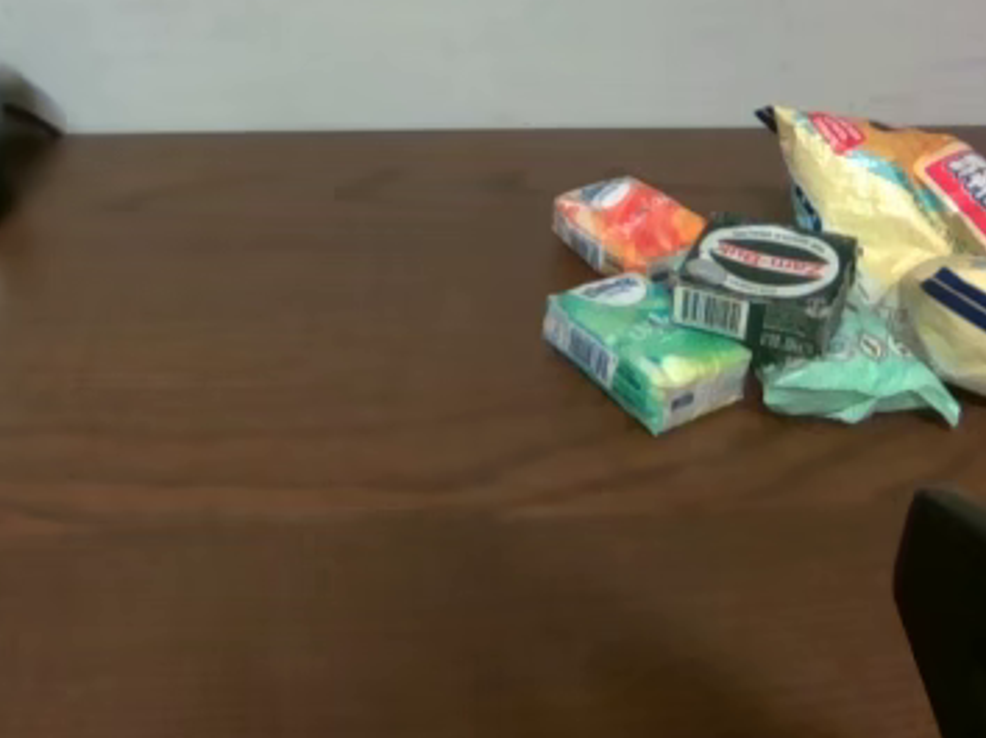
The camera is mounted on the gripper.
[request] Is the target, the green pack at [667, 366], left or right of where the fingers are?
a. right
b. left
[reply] a
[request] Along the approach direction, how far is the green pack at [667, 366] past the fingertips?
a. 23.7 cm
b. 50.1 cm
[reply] a
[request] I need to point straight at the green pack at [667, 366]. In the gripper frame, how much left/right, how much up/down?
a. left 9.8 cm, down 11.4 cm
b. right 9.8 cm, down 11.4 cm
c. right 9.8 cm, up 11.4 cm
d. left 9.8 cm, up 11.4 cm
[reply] b
